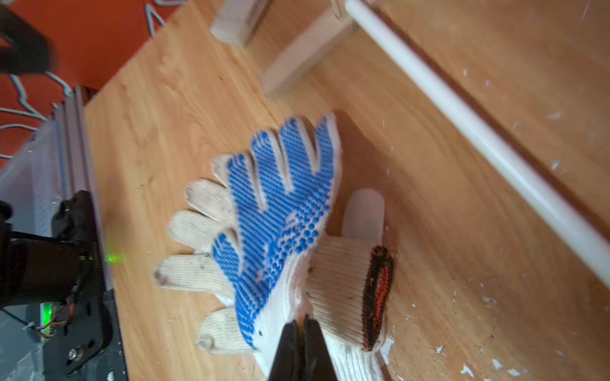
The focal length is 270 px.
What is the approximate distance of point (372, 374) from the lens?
0.17 meters

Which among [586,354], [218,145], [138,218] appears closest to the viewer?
[586,354]

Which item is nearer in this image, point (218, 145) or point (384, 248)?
point (384, 248)

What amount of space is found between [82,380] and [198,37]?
15.87 inches

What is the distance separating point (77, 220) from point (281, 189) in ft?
1.00

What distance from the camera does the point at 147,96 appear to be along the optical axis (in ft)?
1.21

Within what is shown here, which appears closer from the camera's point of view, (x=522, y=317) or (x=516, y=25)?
(x=522, y=317)

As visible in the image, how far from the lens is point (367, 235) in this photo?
20.2 centimetres

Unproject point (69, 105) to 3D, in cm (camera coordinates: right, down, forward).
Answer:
(-41.5, -13.9, 45.5)

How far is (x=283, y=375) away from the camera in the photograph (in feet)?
0.23

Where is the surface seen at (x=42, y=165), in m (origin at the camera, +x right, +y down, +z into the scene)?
(-0.442, -0.040, 0.436)

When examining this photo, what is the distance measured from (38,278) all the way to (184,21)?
13.68 inches

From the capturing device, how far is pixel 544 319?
0.514 ft

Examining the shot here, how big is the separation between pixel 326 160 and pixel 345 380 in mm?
146

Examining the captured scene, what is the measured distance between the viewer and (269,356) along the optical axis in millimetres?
115

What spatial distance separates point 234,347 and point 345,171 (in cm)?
16.8

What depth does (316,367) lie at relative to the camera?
0.236ft

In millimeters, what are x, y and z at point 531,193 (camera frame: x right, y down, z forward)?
(137, 1, 161)

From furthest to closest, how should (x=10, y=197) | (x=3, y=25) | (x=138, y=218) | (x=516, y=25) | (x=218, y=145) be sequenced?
1. (x=10, y=197)
2. (x=138, y=218)
3. (x=218, y=145)
4. (x=516, y=25)
5. (x=3, y=25)

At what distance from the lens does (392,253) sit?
196mm

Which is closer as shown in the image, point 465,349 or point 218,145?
point 465,349

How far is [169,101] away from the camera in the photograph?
0.34 metres

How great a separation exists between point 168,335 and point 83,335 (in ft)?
0.39
